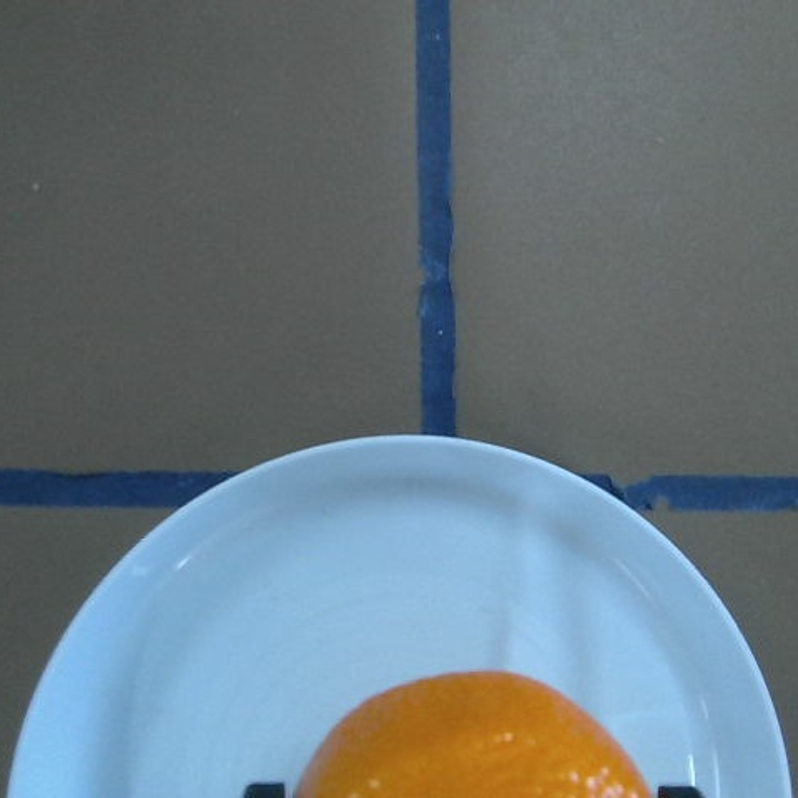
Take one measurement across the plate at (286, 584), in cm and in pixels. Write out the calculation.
True size: about 16.4 cm
Opposite edges: (77, 616), (729, 616)
Size in the image = 729 - 77 = 652 px
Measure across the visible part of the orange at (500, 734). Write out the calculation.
True size: about 6.4 cm
Opposite edges: (330, 734), (610, 734)
Size in the image = 610 - 330 = 280 px
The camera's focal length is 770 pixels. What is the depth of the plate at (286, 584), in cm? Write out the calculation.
Distance from the camera = focal length * true size / size in the image = 770 * 16.4 / 652 = 19.4 cm
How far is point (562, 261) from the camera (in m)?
0.218
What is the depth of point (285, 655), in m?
0.202
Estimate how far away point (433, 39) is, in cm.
22.3
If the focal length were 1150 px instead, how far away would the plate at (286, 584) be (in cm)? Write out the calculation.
Distance from the camera = focal length * true size / size in the image = 1150 * 16.4 / 652 = 28.9 cm
